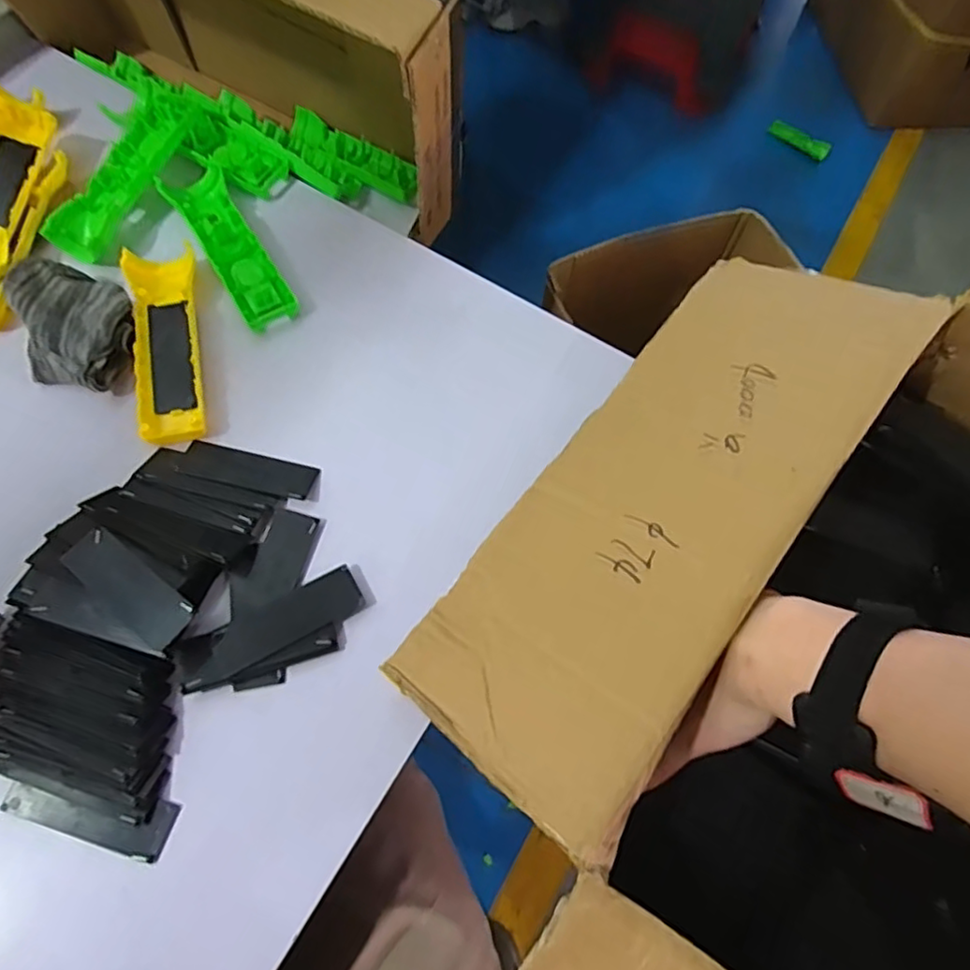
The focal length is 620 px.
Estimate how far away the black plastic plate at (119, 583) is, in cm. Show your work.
Opposite edges: (78, 540), (177, 638)
Physical span ≈ 8.4 cm
Apparent span = √((177 − 78)² + (638 − 540)²) = 139 px
Distance = focal length × physical span / apparent span = 620 × 8.4 / 139 = 37.5 cm
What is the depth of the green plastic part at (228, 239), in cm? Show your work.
Opposite edges: (160, 179), (261, 332)
Physical span ≈ 14.9 cm
Apparent span = √((261 − 160)² + (332 − 179)²) = 183 px
Distance = focal length × physical span / apparent span = 620 × 14.9 / 183 = 50.5 cm
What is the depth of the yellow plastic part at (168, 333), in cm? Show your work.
Opposite edges: (157, 262), (170, 446)
Physical span ≈ 13.7 cm
Apparent span = √((170 − 157)² + (446 − 262)²) = 184 px
Distance = focal length × physical span / apparent span = 620 × 13.7 / 184 = 46.2 cm
